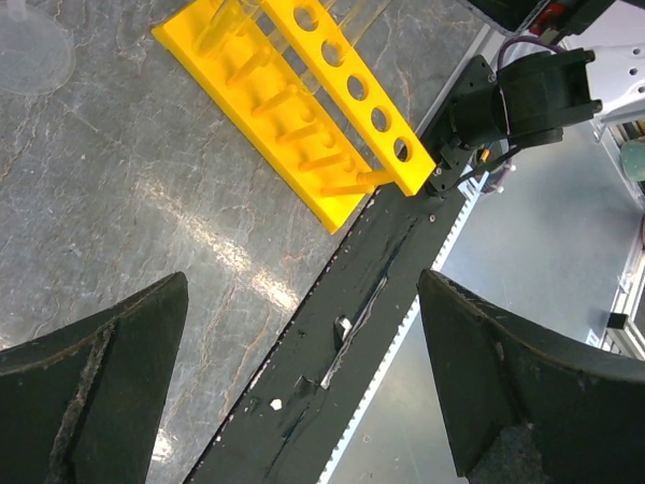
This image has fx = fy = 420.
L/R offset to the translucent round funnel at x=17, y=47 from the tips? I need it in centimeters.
19.8 centimeters to the left or so.
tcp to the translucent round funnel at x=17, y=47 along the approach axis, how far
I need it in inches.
The translucent round funnel at x=17, y=47: 7.8 inches.
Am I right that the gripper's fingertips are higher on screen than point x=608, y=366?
Yes.
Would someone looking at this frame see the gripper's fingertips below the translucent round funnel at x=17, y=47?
Yes.
